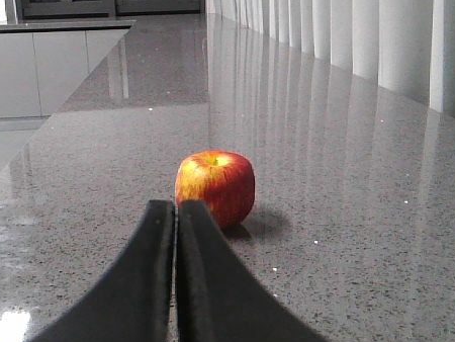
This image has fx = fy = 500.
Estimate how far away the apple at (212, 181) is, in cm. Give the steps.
Physical size ~ 7.1 cm
Endpoints: (180, 166), (254, 202)
Size in pixels = sqrt((254 - 180)**2 + (202 - 166)**2) = 82 px
Depth = focal length * physical size / size in pixels = 500 * 7.1 / 82 = 43.3 cm
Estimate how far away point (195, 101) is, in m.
0.969
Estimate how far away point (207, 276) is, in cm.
8.7
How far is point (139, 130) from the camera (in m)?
0.788
